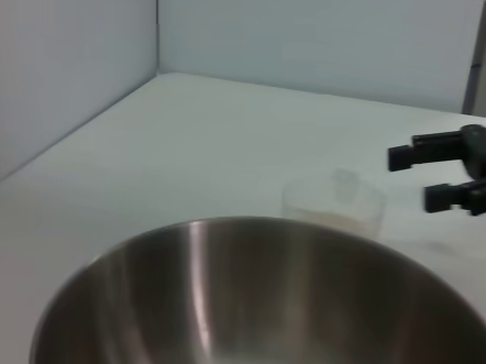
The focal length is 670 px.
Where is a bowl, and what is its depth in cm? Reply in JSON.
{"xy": [228, 315], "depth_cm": 43.2}
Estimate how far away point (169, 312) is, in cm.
42.2
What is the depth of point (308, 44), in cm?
85.2
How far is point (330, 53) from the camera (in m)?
0.846
